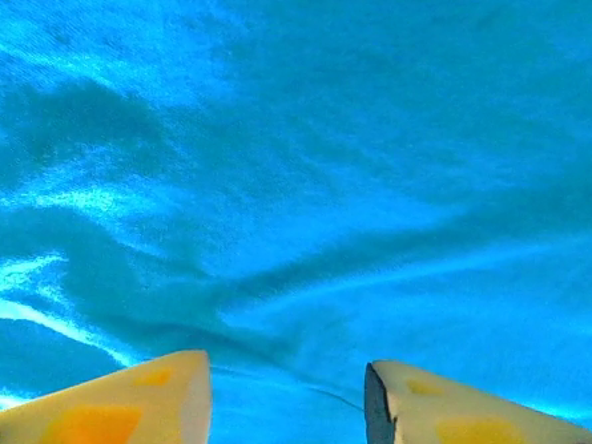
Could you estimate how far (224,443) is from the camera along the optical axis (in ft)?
0.586

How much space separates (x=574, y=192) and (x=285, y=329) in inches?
3.13

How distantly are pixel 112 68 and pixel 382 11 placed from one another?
0.052 m

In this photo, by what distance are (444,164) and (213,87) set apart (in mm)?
52

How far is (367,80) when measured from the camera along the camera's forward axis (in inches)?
3.96

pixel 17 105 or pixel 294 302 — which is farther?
pixel 294 302

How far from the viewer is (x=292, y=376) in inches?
6.21

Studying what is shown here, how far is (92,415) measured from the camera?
7.3 centimetres

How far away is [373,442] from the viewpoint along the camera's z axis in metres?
0.090

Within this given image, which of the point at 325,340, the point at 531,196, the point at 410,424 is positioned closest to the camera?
the point at 410,424

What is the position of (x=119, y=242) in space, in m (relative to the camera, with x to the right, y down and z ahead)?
(-0.043, 0.005, 0.126)

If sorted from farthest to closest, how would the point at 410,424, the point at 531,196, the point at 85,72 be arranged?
the point at 531,196 > the point at 85,72 > the point at 410,424

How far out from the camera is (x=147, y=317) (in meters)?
0.141

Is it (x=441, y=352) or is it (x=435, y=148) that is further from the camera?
(x=441, y=352)

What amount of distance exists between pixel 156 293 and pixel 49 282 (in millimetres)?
26

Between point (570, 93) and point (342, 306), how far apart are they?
0.074 m

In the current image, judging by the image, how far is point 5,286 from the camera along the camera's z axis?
12.8 centimetres

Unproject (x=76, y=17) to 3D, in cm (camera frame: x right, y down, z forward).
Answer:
(-4.1, -3.8, 9.3)

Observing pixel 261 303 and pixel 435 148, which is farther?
pixel 261 303

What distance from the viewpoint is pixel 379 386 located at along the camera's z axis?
8.2 cm

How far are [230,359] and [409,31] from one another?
0.102 m

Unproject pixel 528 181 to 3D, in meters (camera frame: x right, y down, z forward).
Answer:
(0.052, -0.009, 0.118)

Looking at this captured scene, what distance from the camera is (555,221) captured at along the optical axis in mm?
125
